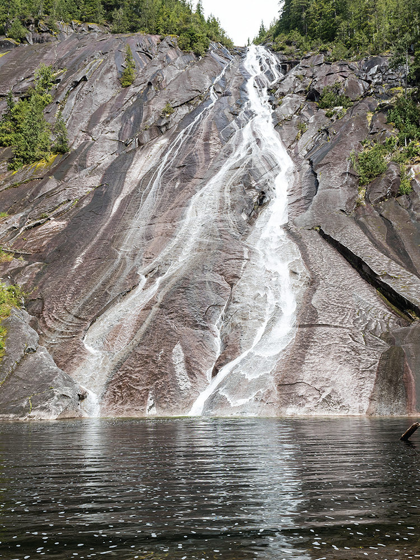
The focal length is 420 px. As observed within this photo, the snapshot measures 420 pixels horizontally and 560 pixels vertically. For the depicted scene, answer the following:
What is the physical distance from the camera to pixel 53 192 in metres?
47.3

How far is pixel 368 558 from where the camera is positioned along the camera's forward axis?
4363 millimetres

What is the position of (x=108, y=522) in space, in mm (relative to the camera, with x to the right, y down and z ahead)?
(-1387, 3304, 5664)

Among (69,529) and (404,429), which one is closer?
(69,529)

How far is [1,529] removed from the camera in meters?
5.35

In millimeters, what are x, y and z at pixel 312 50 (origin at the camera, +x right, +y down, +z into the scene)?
(18508, -41630, 75188)

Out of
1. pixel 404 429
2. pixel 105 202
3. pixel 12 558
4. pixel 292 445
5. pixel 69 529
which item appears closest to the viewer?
pixel 12 558

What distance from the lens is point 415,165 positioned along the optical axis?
4231cm

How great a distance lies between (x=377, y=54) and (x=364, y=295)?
178 ft

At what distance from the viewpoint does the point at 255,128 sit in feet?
181

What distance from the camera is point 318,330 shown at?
26.9 metres

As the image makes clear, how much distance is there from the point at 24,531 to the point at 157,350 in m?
22.5

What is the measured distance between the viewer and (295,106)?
59.2 m

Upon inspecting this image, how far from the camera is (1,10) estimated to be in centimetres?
7944

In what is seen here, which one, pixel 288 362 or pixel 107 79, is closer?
pixel 288 362

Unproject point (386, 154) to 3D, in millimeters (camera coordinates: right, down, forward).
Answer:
(19269, -13650, 45281)

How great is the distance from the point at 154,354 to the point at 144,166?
2984cm

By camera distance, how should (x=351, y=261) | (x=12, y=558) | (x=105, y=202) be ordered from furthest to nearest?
(x=105, y=202) > (x=351, y=261) > (x=12, y=558)

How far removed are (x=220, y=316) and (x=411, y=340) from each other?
1269 cm

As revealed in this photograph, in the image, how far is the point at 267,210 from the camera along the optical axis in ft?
141

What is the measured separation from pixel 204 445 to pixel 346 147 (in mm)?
42276

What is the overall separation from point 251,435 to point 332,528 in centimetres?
950

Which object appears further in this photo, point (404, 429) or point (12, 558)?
point (404, 429)
